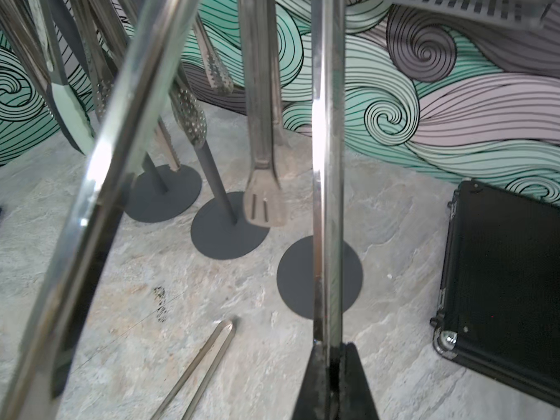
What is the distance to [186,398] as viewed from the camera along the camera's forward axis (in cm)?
39.4

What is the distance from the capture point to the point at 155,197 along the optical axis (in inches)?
23.41

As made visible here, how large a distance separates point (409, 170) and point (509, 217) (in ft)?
0.71

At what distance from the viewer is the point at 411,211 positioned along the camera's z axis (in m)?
0.52

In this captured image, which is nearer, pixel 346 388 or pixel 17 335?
pixel 346 388

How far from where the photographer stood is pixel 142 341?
44.1 cm

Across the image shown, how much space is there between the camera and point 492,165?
1.630 feet

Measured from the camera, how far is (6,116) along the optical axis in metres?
0.72

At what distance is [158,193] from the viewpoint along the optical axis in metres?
0.60

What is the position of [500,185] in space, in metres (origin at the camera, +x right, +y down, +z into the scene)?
(0.460, -0.048, 0.512)

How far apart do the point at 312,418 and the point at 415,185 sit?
58.0cm

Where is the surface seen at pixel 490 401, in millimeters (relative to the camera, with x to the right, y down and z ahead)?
(281, 240, 340)

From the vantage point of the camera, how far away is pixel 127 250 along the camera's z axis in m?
0.53

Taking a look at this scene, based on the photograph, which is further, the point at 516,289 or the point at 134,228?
the point at 134,228

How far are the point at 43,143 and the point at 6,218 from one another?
0.19 metres

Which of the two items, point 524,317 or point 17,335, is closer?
point 524,317

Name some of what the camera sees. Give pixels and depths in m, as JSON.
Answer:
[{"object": "black case", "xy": [521, 289], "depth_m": 0.359}]

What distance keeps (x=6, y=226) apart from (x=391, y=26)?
2.434 feet
